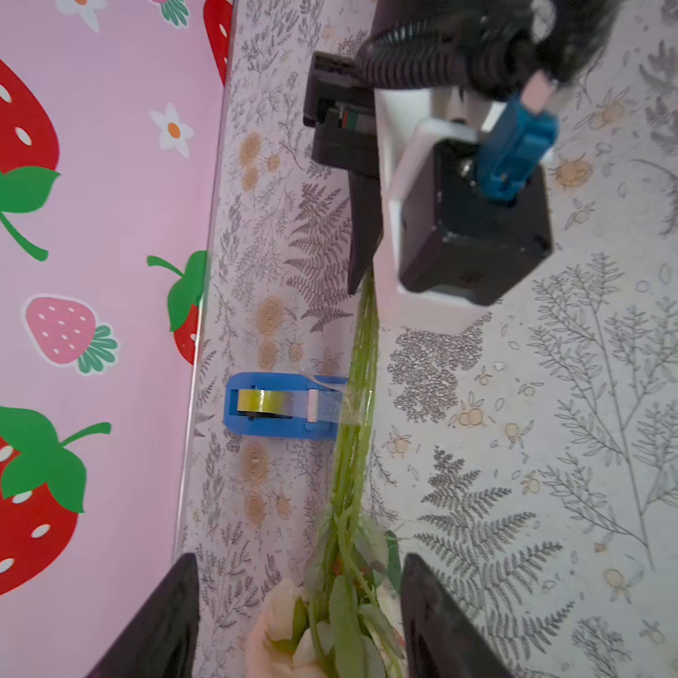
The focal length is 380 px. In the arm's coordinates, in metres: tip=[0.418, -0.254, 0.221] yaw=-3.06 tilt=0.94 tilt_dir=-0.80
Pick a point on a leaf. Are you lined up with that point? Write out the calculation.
Leaf: at (25, 187)
Where the gripper would land if lowered vertically: (511, 485)
Offset right in the picture ≈ -0.339 m
Offset up in the picture ≈ 0.245 m
Picture right, in the arm's axes = (cos(yaw), sin(yaw)) = (cos(-3.06), sin(-3.06)) = (-0.997, -0.082)
Picture up, in the arm's axes = (-sin(yaw), cos(yaw)) = (0.082, -0.997)
Move = offset right × picture right + offset up × picture up = -0.339 × (-0.997, -0.082) + 0.245 × (0.082, -0.997) = (0.358, -0.216) m
Target = tip + move = (0.418, -0.254) + (0.358, -0.216) = (0.776, -0.470) m
Distance to move = √(0.358² + (-0.216)²) = 0.418 m
Lined up (within 0.02 m)? 0.418 ≥ 0.02, so no
